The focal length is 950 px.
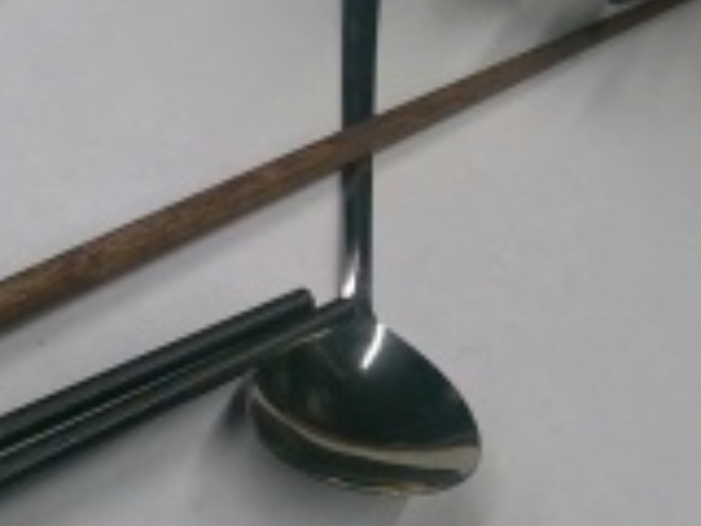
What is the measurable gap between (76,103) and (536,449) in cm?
11.8

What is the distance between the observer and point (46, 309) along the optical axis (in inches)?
6.39

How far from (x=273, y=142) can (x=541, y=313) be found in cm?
6.8

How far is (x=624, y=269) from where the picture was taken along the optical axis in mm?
212

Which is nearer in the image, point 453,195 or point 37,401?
point 37,401

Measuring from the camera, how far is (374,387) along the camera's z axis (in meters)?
0.158

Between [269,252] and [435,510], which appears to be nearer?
[435,510]

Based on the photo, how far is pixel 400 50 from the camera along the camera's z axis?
249 millimetres

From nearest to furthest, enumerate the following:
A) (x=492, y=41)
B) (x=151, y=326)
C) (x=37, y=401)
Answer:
1. (x=37, y=401)
2. (x=151, y=326)
3. (x=492, y=41)

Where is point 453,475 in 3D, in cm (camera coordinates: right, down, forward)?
(1.5, 3.1, 14.2)

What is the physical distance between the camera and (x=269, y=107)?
21.9cm

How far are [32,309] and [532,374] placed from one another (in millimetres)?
93

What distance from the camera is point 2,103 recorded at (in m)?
0.198

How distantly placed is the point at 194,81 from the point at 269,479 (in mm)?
104

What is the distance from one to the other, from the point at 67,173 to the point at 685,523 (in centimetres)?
13.2

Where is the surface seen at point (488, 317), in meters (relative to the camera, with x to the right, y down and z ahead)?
(0.026, 0.011, 0.191)

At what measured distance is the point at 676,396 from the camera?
190 millimetres

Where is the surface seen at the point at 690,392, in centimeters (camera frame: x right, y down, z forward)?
(6.5, 2.5, 19.2)

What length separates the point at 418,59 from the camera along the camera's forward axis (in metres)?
0.248

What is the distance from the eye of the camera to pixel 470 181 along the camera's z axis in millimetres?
219

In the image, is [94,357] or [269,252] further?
[269,252]

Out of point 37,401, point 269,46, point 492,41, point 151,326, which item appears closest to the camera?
point 37,401

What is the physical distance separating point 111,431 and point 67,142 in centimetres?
7.4
